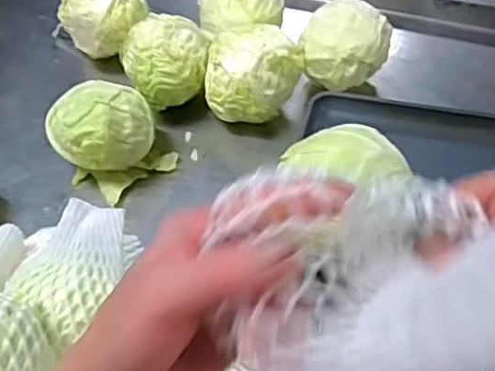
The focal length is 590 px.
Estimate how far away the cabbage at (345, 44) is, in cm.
78.3
